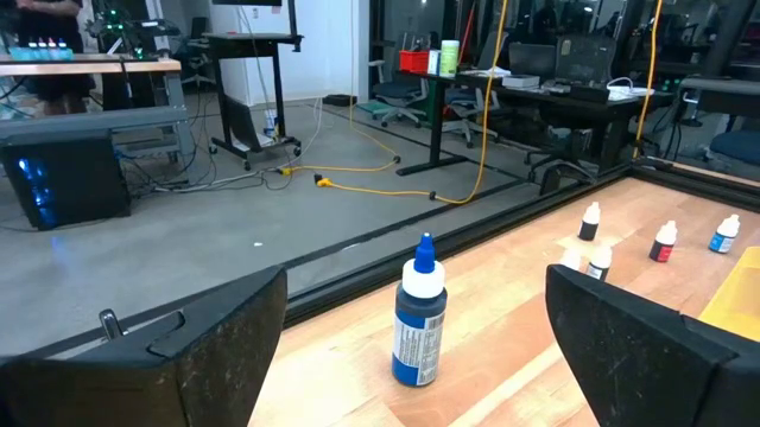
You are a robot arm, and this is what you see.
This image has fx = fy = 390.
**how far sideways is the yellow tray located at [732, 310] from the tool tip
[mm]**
Lining my fingers up with the yellow tray takes a sideways move of 266 millimeters to the right.

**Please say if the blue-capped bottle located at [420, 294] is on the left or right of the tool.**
Relative to my fingers, the blue-capped bottle located at [420, 294] is on my right.

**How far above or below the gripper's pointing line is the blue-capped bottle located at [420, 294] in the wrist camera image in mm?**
For the arm to point straight at the blue-capped bottle located at [420, 294], its up/down shift in the gripper's own frame is 74 millimeters down.

